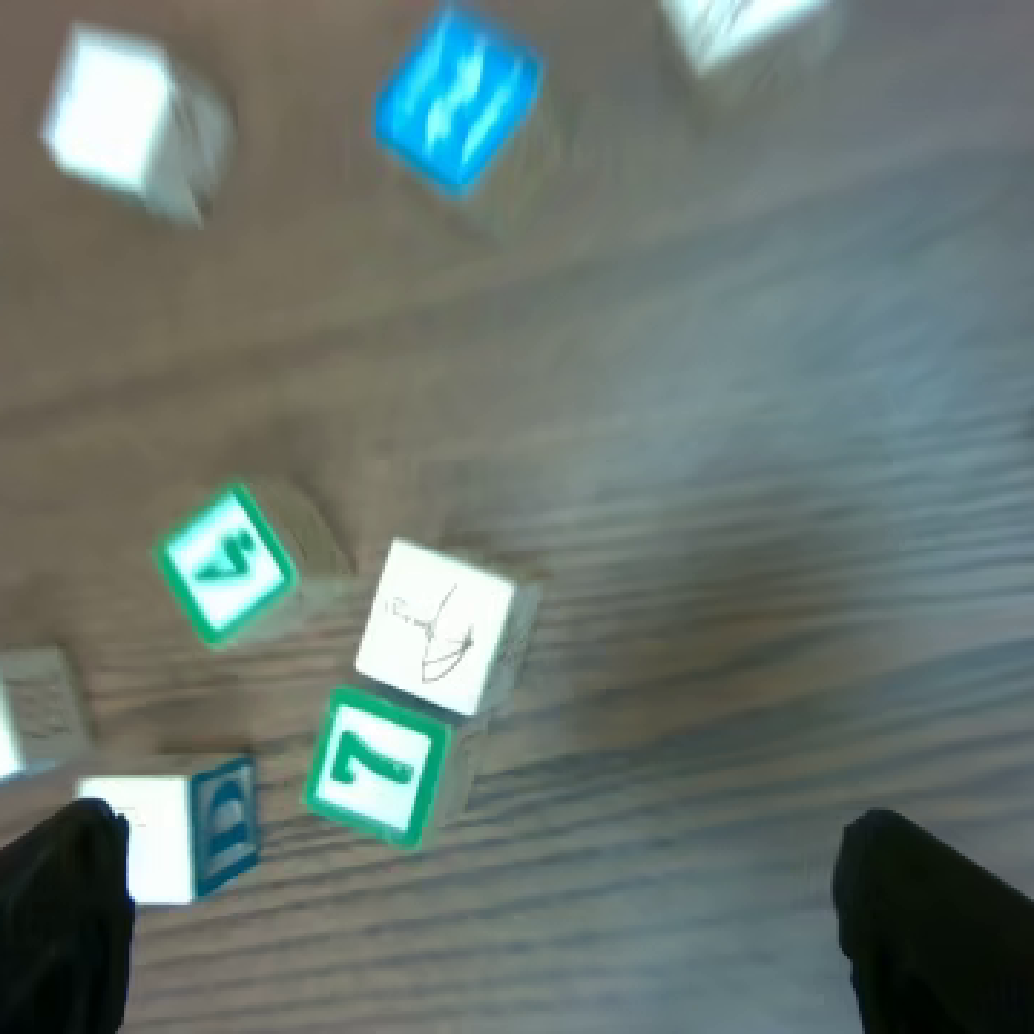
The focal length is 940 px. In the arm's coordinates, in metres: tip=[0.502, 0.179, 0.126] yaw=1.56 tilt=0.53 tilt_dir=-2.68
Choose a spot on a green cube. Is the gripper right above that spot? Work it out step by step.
Green cube: at (248, 561)
Going straight down, the gripper lands at: (651, 685)
Offset right in the image ~ -0.088 m
Offset up in the image ~ 0.029 m
Image right, in the arm's axes = (cos(yaw), sin(yaw)) = (cos(1.56), sin(1.56)) = (0.011, 1.000)
Image up, in the arm's axes = (-sin(yaw), cos(yaw)) = (-1.000, 0.011)
Move = offset right * image right + offset up * image up = -0.088 * (0.011, 1.000) + 0.029 * (-1.000, 0.011) = (-0.030, -0.088) m
Target = tip + move = (0.502, 0.179) + (-0.030, -0.088) = (0.472, 0.091) m
Length of the move = sqrt((-0.030)**2 + (-0.088)**2) = 0.093 m
Lined up (within 0.02 m)? 0.093 >= 0.02, so no
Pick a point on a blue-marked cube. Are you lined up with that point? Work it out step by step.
Blue-marked cube: at (466, 124)
Going straight down, the gripper lands at: (651, 685)
Offset right in the image ~ -0.035 m
Offset up in the image ~ 0.124 m
Image right, in the arm's axes = (cos(yaw), sin(yaw)) = (cos(1.56), sin(1.56)) = (0.011, 1.000)
Image up, in the arm's axes = (-sin(yaw), cos(yaw)) = (-1.000, 0.011)
Move = offset right * image right + offset up * image up = -0.035 * (0.011, 1.000) + 0.124 * (-1.000, 0.011) = (-0.124, -0.034) m
Target = tip + move = (0.502, 0.179) + (-0.124, -0.034) = (0.378, 0.145) m
Length of the move = sqrt((-0.124)**2 + (-0.034)**2) = 0.129 m
Lined up (within 0.02 m)? 0.129 >= 0.02, so no
